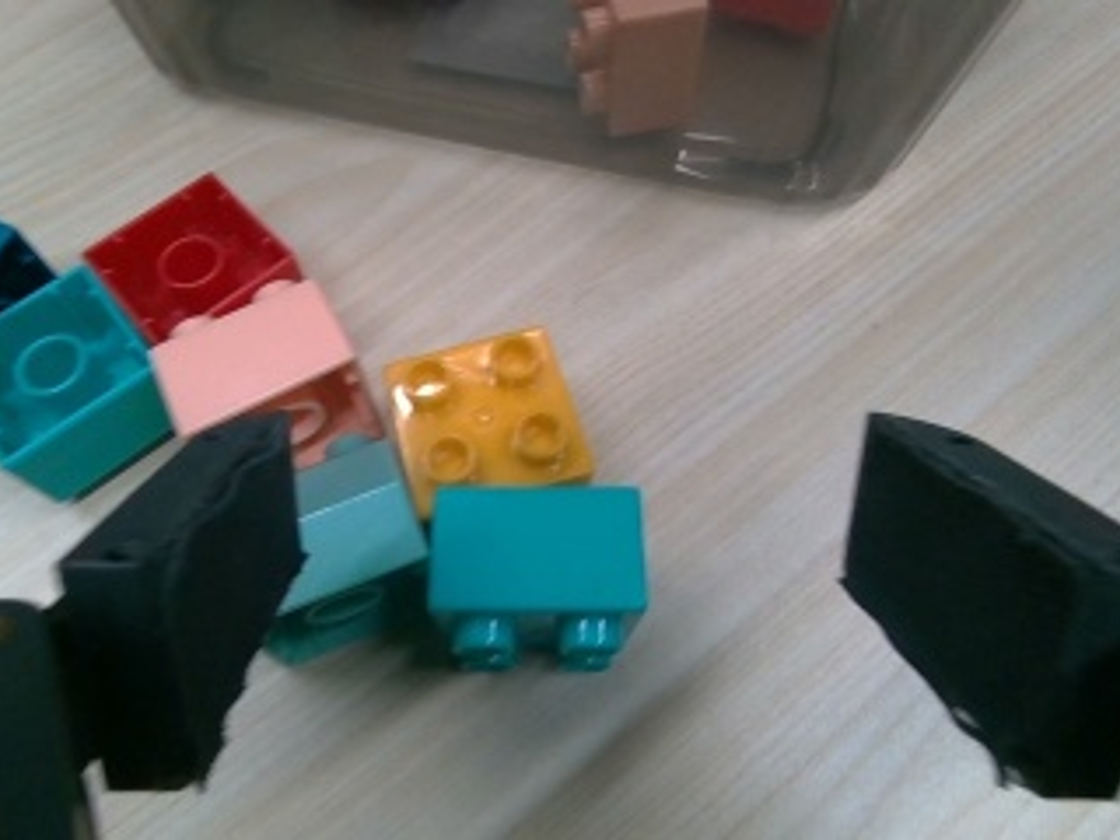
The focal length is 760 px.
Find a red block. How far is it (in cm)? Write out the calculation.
Pixel: (190, 257)
Endpoints: (124, 306), (261, 221)
Apparent span = √((261 − 124)² + (306 − 221)²) = 161 px
True span ≈ 3.2 cm
Depth = focal length × true span ÷ apparent span = 760 × 3.2 ÷ 161 = 15.1 cm
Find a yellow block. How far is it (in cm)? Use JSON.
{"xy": [491, 418], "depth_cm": 13.7}
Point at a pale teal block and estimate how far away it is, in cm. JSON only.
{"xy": [355, 537], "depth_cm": 11.6}
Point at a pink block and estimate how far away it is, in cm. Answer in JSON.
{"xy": [257, 365], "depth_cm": 12.9}
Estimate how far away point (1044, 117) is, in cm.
18.9
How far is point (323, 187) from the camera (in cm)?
18.8
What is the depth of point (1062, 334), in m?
0.16
